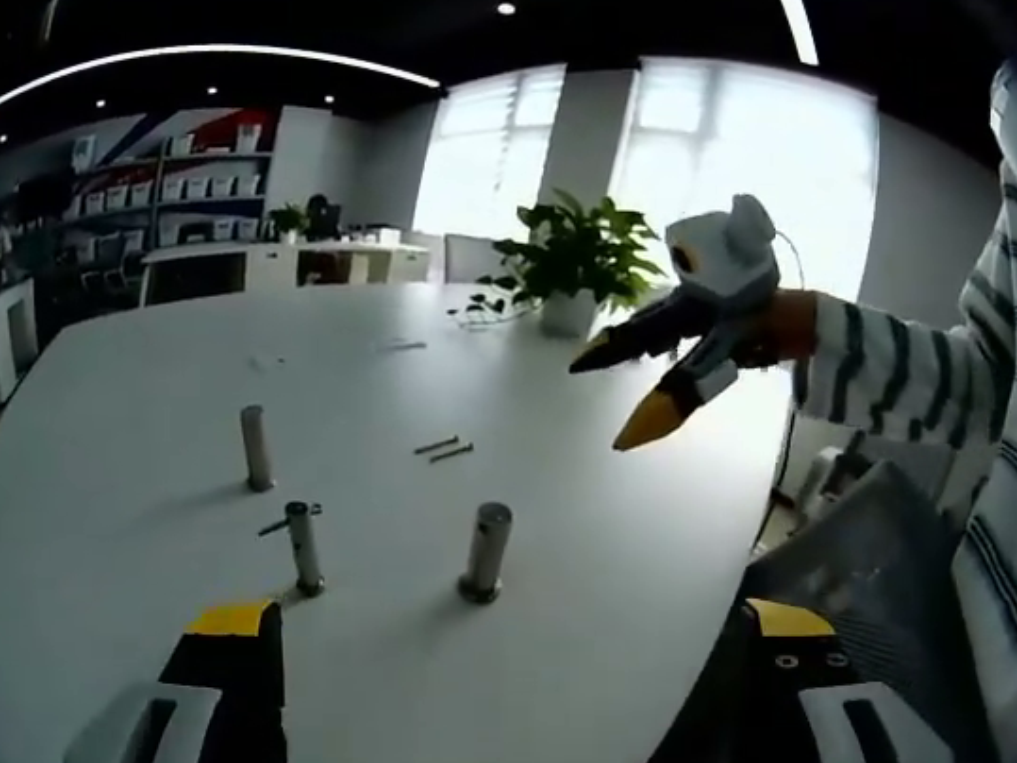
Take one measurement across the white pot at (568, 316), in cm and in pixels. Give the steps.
Physical span ≈ 12.9 cm
Edges: (542, 314), (595, 314)
Span in pixels = 595 − 542 = 53 px
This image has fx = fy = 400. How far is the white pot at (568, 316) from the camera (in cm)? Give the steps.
Depth = focal length × physical span / span in pixels = 400 × 12.9 / 53 = 97.4 cm
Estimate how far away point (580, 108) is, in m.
2.24
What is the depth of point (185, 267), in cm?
309.9
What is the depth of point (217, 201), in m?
3.23
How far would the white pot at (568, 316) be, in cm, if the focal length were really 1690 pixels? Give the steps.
Depth = focal length × physical span / span in pixels = 1690 × 12.9 / 53 = 411.3 cm
